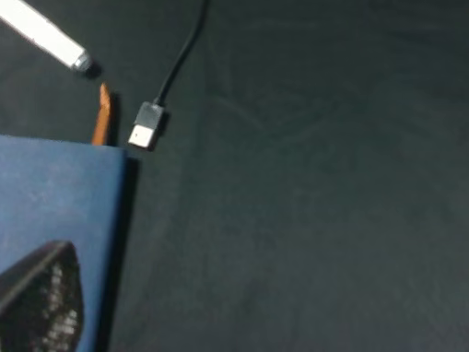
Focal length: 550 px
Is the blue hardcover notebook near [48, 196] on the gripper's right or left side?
Left

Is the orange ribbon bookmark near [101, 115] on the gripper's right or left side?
Left

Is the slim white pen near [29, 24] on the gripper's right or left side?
Left

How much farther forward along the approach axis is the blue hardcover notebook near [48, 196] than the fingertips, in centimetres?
17.5 centimetres

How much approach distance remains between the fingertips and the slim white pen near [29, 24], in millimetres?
266 millimetres

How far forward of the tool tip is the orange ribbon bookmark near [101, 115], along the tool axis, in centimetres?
23.1 centimetres

